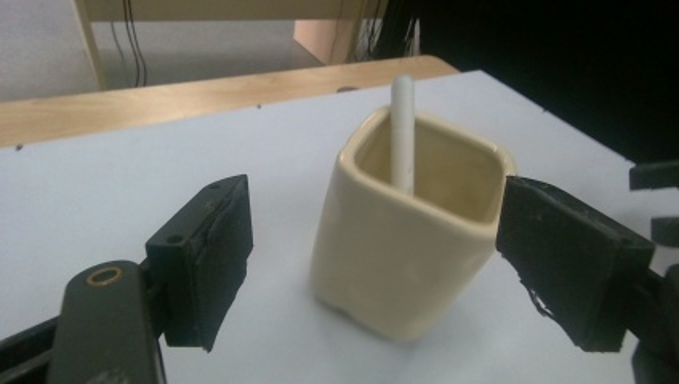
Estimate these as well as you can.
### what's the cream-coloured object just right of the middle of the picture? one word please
cup

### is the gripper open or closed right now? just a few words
it's open

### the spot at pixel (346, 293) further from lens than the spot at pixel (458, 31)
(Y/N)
N

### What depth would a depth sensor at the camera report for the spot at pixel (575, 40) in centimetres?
92.7

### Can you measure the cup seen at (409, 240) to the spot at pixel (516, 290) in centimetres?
15.8

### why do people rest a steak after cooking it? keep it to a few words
so it keeps its juices

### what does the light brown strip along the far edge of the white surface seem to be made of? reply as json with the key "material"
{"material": "wood"}

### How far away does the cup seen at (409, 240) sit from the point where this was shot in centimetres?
15.3

